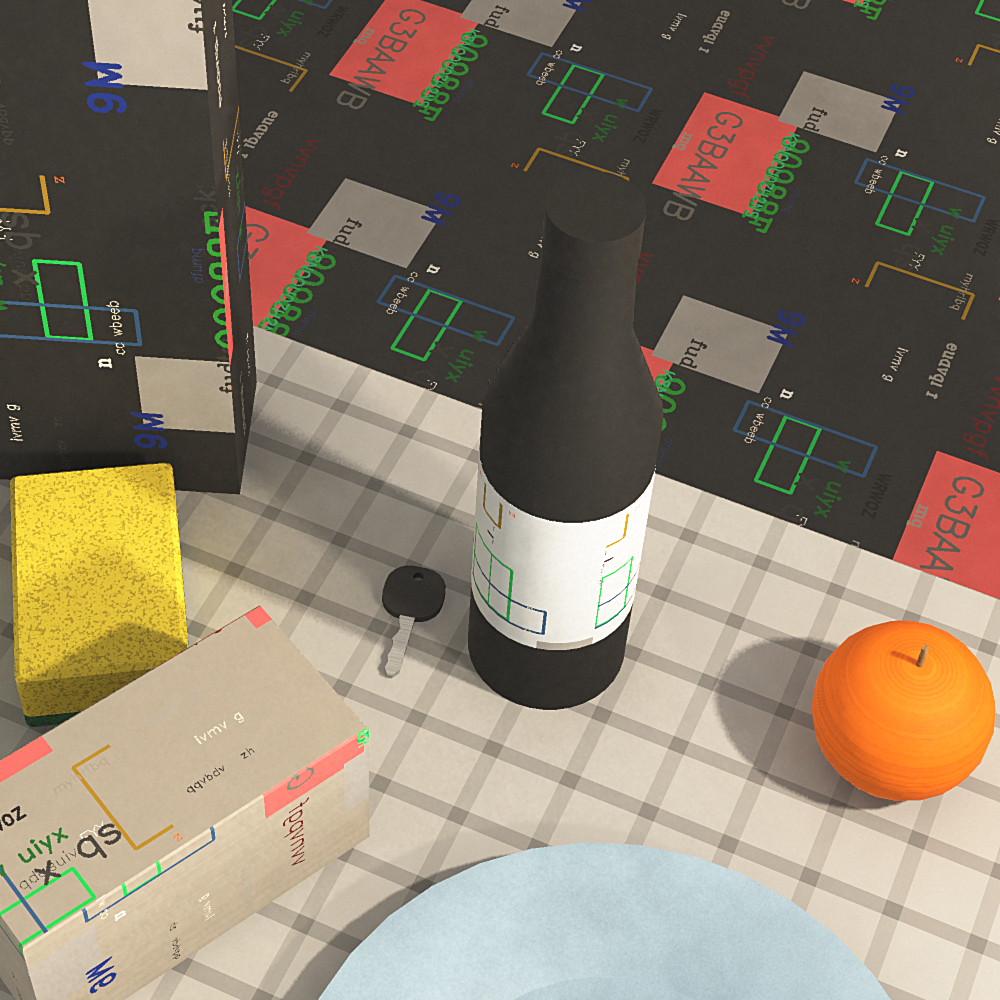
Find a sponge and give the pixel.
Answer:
(93, 584)

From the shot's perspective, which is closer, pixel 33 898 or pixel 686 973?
pixel 33 898

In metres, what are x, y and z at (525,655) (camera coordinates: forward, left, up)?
(0.775, -0.009, -0.056)

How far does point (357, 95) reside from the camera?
1897 millimetres

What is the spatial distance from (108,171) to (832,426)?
1046 mm

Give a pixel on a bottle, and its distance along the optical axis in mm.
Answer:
[567, 461], 688 mm

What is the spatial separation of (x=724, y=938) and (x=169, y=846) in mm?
194

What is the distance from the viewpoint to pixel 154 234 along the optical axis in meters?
0.74

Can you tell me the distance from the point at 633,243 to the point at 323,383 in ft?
0.93

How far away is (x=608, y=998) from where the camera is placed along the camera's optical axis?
2.385 feet

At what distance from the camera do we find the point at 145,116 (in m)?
0.70

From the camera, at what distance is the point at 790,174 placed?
1.86 meters

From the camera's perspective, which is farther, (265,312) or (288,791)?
(265,312)

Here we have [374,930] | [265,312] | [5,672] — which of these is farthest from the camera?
[265,312]

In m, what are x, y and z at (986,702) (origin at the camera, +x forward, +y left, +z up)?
(0.754, -0.170, -0.071)

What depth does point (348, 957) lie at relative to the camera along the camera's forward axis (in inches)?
28.36

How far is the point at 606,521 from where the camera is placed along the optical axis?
0.71 m

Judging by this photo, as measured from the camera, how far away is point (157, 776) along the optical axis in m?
0.69

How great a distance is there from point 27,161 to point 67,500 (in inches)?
5.74
